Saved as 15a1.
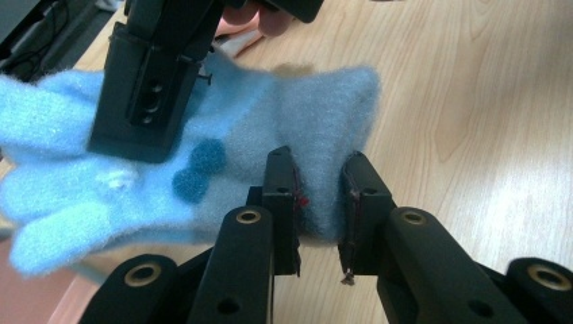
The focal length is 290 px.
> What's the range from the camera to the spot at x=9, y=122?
8.8 cm
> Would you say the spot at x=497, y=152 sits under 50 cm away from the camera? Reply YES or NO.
YES
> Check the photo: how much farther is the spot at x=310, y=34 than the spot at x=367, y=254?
24.0 cm
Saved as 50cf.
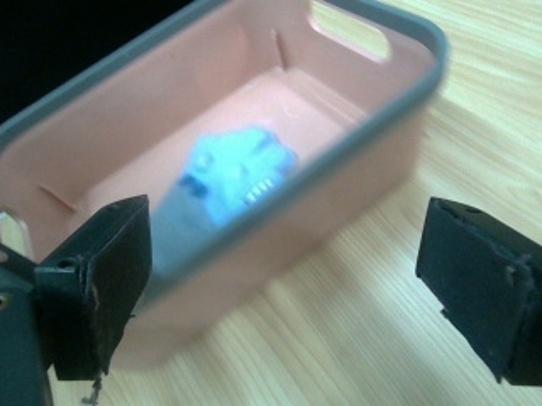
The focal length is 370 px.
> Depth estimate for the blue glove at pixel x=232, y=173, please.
25.7 cm
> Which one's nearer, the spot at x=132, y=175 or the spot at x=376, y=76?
the spot at x=376, y=76
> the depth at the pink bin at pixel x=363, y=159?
19.6 cm
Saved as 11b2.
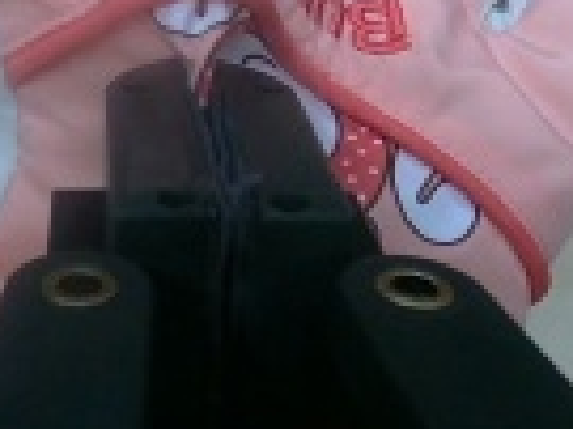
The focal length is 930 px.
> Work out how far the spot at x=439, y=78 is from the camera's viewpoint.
12.3 cm
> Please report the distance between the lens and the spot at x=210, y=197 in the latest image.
8.1 cm
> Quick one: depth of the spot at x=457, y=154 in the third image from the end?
22.6 cm
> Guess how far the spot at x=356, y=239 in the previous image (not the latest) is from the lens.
23.8 cm
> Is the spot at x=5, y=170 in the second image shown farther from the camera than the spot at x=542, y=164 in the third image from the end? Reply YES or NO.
YES
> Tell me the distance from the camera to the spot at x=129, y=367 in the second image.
20.4 cm
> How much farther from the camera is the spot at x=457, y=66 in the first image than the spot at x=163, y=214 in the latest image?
18.0 cm
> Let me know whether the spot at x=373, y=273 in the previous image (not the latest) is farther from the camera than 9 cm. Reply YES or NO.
YES
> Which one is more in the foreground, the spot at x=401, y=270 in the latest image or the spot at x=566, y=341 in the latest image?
the spot at x=401, y=270 in the latest image
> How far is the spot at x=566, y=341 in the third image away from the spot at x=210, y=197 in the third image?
15.0 cm
